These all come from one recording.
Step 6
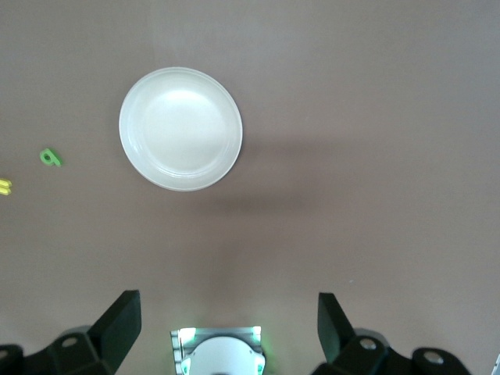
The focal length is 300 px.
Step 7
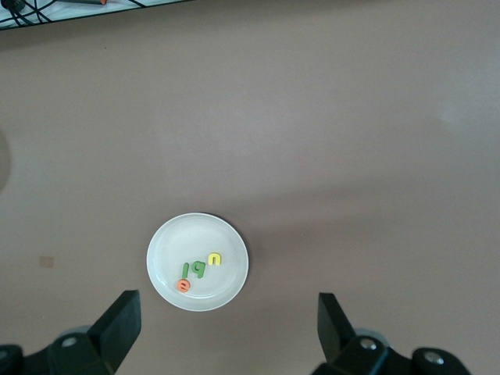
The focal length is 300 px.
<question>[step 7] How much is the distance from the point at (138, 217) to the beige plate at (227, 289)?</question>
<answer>Approx. 22.8 centimetres.</answer>
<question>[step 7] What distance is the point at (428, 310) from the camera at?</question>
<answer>Approx. 60.8 centimetres.</answer>
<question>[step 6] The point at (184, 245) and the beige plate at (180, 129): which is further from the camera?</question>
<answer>The point at (184, 245).</answer>
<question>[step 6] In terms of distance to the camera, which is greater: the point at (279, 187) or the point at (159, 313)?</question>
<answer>The point at (159, 313).</answer>
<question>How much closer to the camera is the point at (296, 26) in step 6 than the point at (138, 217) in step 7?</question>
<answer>14.4 centimetres.</answer>
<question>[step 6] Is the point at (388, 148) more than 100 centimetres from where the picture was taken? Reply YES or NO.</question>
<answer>NO.</answer>
